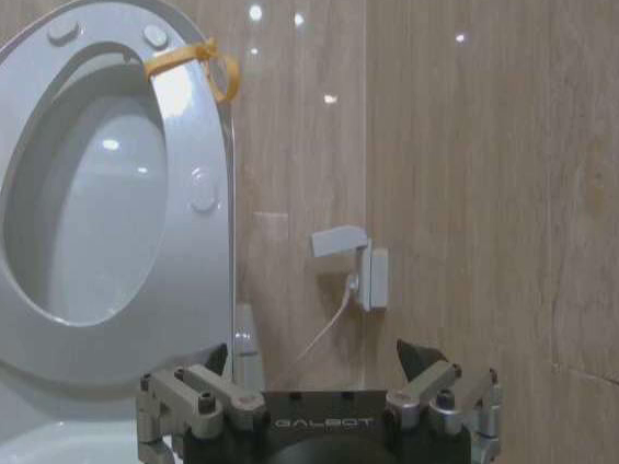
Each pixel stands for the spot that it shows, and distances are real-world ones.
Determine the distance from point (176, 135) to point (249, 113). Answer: approx. 29.2 cm
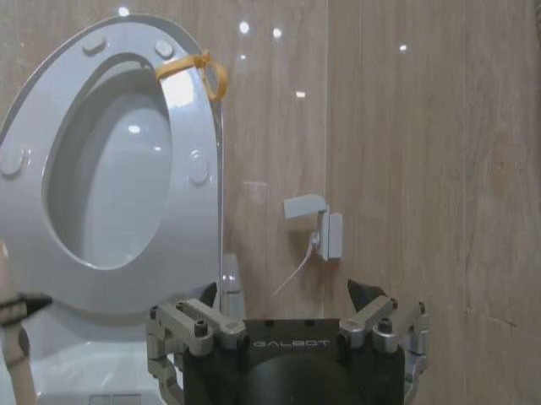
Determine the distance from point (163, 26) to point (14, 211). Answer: approx. 36.7 cm
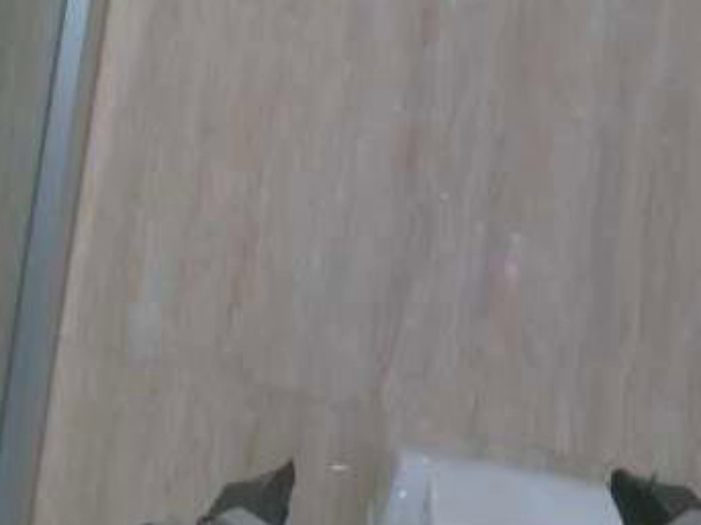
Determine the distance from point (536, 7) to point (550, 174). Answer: approx. 14.1 cm
